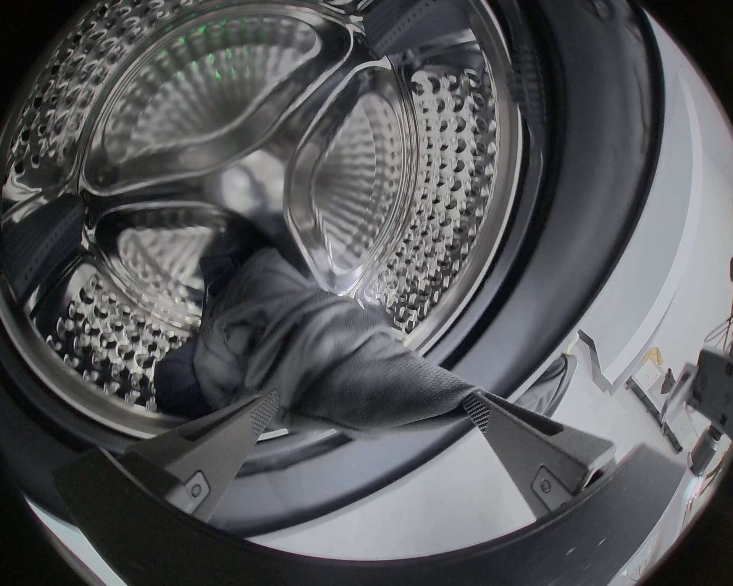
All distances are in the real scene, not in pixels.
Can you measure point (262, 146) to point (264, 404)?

24.9 centimeters.

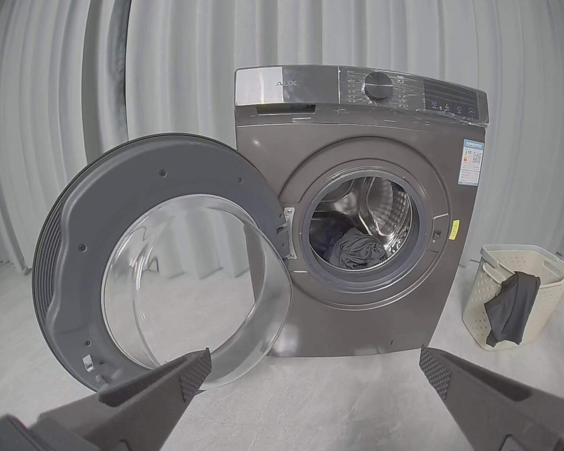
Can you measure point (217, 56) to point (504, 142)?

156.5 centimeters.

